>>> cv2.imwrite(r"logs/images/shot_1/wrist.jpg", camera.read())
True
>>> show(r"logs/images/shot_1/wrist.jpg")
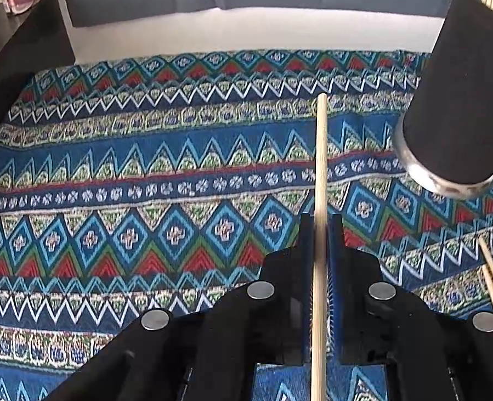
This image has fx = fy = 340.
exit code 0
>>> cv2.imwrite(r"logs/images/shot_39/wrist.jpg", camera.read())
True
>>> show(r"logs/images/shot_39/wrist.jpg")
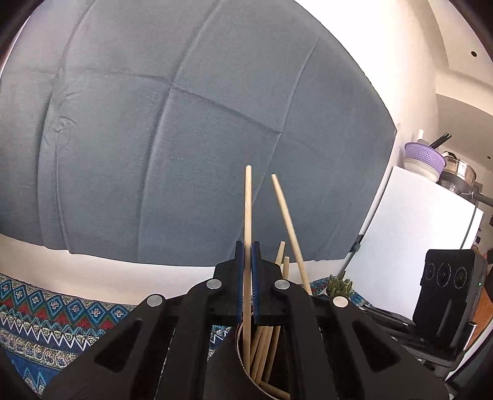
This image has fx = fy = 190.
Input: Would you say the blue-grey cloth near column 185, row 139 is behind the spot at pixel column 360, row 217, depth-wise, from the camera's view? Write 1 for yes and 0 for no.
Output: 0
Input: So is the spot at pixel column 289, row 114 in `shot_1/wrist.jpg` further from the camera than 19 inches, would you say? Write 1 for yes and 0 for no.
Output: 0
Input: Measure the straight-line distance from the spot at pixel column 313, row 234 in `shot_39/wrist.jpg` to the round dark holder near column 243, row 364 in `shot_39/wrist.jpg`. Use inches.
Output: 18.6 inches
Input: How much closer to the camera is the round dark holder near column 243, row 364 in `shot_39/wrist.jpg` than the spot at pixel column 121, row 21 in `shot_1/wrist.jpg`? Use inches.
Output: 13.4 inches
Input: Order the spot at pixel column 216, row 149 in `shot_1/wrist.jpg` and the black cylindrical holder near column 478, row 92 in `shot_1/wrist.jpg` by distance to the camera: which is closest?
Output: the black cylindrical holder near column 478, row 92 in `shot_1/wrist.jpg`
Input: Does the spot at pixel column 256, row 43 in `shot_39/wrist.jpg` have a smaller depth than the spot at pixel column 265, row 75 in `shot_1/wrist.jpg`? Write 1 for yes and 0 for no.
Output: 1
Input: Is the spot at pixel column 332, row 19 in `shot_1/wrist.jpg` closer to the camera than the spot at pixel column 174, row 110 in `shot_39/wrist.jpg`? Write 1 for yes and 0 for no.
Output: 0
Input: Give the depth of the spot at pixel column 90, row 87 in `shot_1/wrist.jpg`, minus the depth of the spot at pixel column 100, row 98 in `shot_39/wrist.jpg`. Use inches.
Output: 6.6 inches
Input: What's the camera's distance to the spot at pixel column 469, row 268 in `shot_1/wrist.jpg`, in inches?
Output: 8.7 inches
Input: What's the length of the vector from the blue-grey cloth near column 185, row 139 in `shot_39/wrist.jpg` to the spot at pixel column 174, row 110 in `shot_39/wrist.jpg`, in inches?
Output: 1.9 inches
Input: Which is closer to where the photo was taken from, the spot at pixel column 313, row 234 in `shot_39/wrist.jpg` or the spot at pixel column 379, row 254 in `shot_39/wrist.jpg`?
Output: the spot at pixel column 313, row 234 in `shot_39/wrist.jpg`
